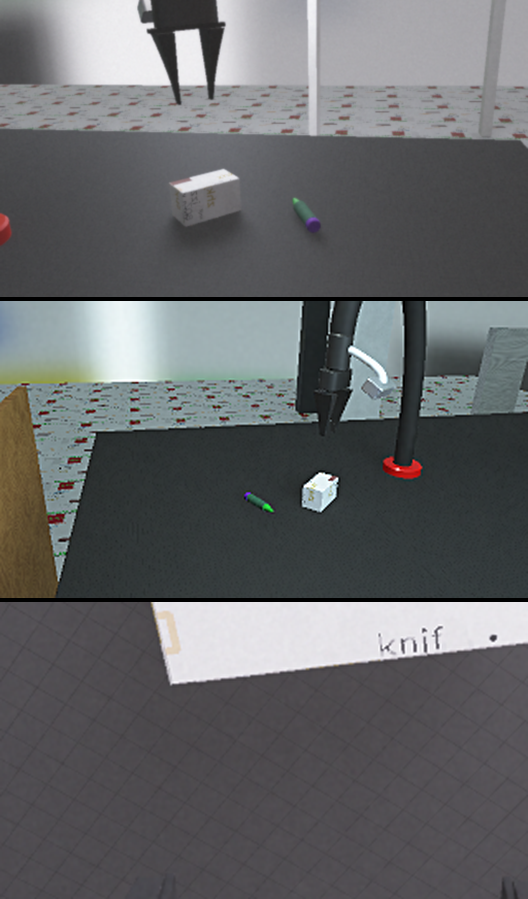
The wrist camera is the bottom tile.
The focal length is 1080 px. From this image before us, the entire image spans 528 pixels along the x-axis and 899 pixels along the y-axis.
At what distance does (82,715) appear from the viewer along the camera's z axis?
288mm

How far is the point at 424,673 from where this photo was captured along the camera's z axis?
27.7 cm

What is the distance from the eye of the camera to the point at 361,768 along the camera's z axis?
0.293 metres

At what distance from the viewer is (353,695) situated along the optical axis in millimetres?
281

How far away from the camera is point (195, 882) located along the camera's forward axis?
317mm
